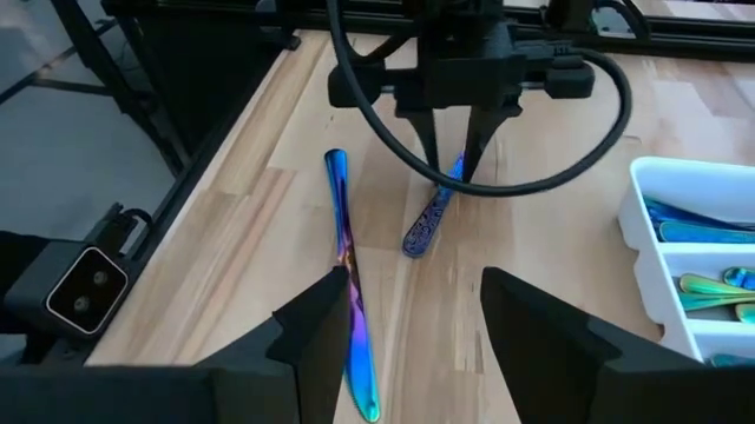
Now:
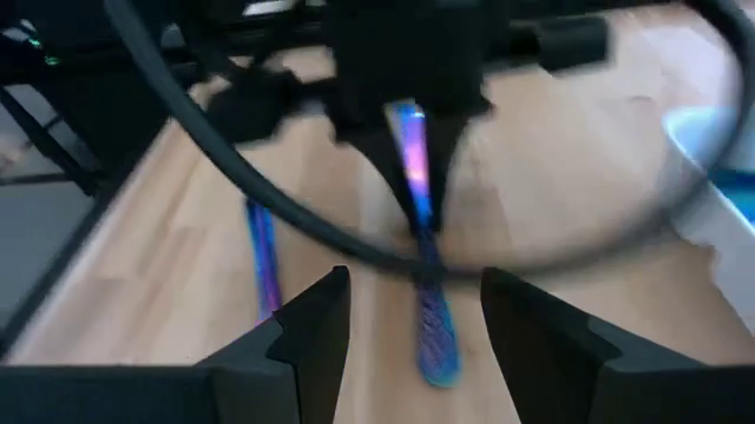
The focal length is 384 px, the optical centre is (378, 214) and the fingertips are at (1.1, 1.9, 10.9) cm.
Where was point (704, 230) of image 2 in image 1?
[636, 239]
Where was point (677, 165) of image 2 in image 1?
[631, 196]
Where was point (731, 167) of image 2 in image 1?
[670, 204]
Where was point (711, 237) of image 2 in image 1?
[638, 244]
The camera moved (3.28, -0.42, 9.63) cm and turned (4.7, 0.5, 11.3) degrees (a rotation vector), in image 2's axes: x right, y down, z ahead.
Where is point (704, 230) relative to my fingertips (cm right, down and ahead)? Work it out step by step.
In image 1: (636, 239)
Lens distortion: small
Corrected for the turn = (636, 239) rotated by (-4.7, -0.5, -11.3) degrees = (635, 220)
Disparity in x = 635 - 704 = -69 px
Pixels from centre = 635 - 378 = 257 px
Depth = (focal length * move right - pixels from centre * move ahead) / disparity = (384 * 3.28 - 257 * 9.63) / (-69) = (1259.52 - 2474.91) / (-69) = -1215.39 / (-69) = 17.6 cm
Right of the camera ≈ 15.2 cm
Down from the camera ≈ 0.7 cm
Offset = (right, down, depth) - fingertips = (15.2, 0.7, 17.6) - (1.1, 1.9, 10.9) = (14.1, -1.2, 6.7) cm
Would the fingertips close on that exact spot? no
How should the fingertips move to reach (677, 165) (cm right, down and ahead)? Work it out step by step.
In image 1: (631, 196)
Lens distortion: small
Corrected for the turn = (631, 196) rotated by (-4.7, -0.5, -11.3) degrees = (620, 179)
Disparity in x = 620 - 677 = -57 px
Pixels from centre = 620 - 378 = 242 px
Depth = (focal length * move right - pixels from centre * move ahead) / disparity = (384 * 3.28 - 242 * 9.63) / (-57) = (1259.52 - 2330.46) / (-57) = -1070.94 / (-57) = 18.8 cm
Right of the camera ≈ 14.9 cm
Down from the camera ≈ -2.5 cm
Offset = (right, down, depth) - fingertips = (14.9, -2.5, 18.8) - (1.1, 1.9, 10.9) = (13.8, -4.4, 7.9) cm
Would the fingertips close on that exact spot? no
